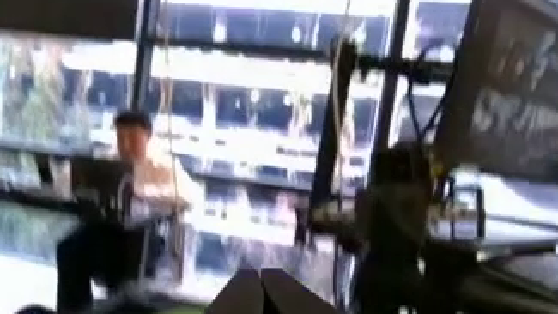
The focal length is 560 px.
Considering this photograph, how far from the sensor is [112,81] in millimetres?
3318

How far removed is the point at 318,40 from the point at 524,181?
2.158 meters

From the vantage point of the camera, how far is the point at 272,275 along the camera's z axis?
101 mm

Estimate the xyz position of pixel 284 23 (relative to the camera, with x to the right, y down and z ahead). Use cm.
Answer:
(1.5, -76.4, 327.9)

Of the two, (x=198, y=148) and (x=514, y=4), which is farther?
(x=198, y=148)

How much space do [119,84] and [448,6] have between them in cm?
194.0

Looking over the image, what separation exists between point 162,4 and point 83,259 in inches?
63.97

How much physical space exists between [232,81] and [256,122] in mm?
282

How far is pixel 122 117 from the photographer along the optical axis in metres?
2.875

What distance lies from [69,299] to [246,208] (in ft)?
3.849

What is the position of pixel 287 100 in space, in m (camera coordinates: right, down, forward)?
(0.036, -0.324, 3.293)

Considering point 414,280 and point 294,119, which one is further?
point 294,119

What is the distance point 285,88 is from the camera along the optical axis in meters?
3.293

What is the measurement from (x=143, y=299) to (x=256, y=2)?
2.693 meters

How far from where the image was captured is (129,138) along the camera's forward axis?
9.385 ft

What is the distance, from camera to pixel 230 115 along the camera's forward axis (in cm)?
331.8

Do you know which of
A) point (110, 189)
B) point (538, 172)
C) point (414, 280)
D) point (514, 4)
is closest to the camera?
point (414, 280)

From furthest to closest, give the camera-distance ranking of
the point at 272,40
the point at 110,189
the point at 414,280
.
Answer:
the point at 272,40 → the point at 110,189 → the point at 414,280

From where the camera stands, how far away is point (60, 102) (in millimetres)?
3337

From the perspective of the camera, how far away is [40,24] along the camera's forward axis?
3335 millimetres

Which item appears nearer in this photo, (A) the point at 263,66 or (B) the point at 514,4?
(B) the point at 514,4

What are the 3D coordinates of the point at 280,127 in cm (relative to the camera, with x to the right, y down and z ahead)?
(-0.3, -16.6, 329.7)

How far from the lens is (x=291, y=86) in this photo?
3291 mm
